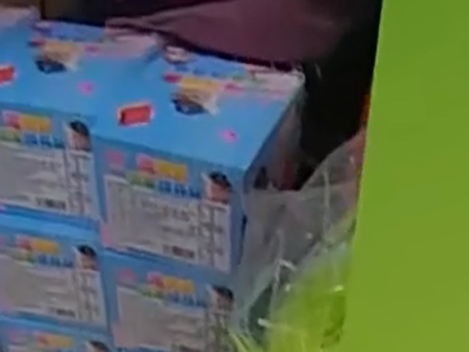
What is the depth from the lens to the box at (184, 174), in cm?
86.4
